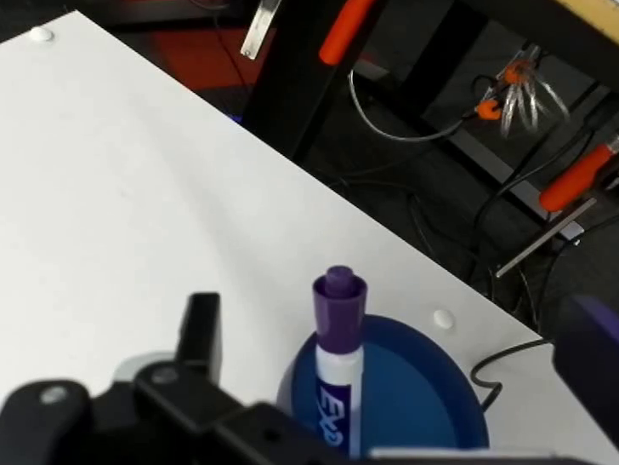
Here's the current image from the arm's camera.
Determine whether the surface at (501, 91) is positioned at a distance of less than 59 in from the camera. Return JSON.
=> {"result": true}
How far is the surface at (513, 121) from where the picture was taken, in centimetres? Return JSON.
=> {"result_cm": 69.7}
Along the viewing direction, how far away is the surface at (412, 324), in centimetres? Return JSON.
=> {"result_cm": 35.4}
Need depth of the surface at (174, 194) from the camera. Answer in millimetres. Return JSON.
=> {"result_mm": 344}
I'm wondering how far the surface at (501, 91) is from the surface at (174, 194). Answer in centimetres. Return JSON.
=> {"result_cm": 46.9}
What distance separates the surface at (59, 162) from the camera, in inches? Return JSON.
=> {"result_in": 12.8}
